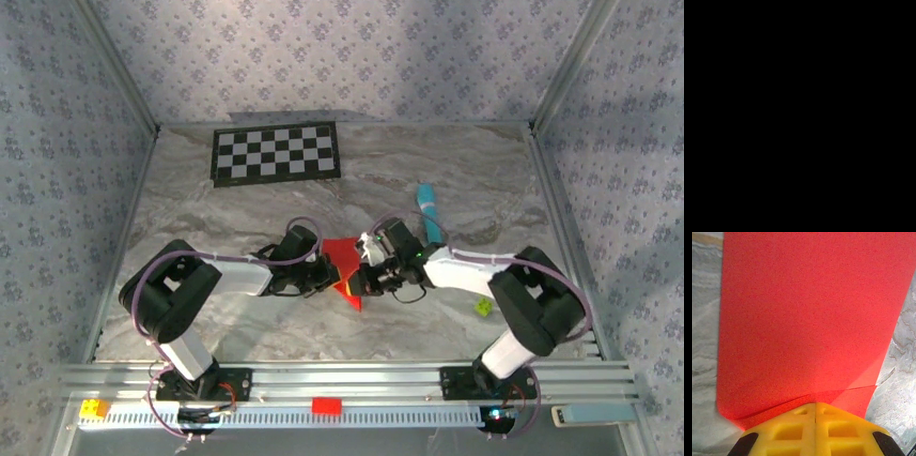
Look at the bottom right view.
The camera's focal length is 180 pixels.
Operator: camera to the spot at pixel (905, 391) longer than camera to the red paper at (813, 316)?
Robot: Yes
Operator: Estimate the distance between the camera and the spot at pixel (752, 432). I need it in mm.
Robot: 65 mm
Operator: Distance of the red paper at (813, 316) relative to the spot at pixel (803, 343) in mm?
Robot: 12 mm
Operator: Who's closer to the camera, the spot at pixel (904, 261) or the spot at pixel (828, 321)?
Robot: The spot at pixel (828, 321)
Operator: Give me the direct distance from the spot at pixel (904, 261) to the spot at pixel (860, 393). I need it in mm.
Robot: 90 mm
